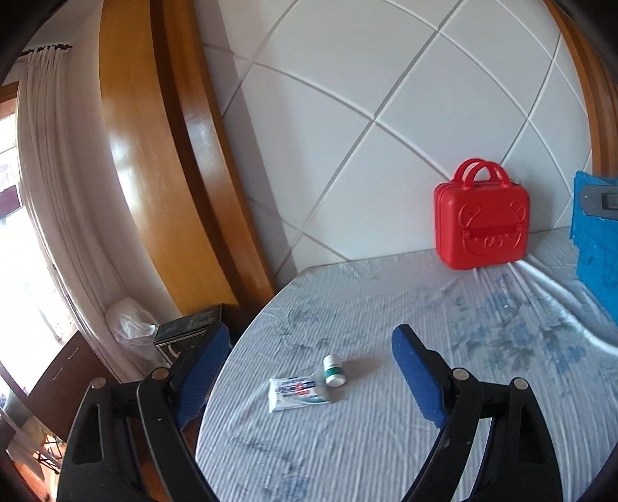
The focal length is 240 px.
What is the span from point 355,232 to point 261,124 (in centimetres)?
45.1

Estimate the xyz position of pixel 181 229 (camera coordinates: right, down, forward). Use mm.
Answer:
(-392, -99, 655)

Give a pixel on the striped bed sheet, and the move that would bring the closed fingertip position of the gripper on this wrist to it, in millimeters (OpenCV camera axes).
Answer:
(386, 444), offset (119, 244, 137)

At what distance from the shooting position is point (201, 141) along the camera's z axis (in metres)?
0.562

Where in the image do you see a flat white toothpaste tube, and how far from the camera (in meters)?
(295, 393), 0.378 meters

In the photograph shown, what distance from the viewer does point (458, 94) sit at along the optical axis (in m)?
0.473

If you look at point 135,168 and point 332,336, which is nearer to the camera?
point 332,336

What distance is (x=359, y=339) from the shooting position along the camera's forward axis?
19.06 inches

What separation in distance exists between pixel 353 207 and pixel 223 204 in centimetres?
39.1

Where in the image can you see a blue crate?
(596, 239)

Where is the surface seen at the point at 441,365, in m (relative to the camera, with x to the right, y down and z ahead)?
(0.053, 0.041, 0.077)

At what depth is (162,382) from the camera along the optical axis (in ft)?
0.217

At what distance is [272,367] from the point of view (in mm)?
470

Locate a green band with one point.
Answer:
[334, 370]

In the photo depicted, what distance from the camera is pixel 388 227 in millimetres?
724

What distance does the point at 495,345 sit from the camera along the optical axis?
0.341 meters

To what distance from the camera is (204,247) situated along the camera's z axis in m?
0.676

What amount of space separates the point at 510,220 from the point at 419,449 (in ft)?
1.873

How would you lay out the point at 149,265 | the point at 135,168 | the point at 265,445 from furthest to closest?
the point at 149,265 > the point at 135,168 > the point at 265,445

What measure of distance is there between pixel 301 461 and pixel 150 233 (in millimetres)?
782
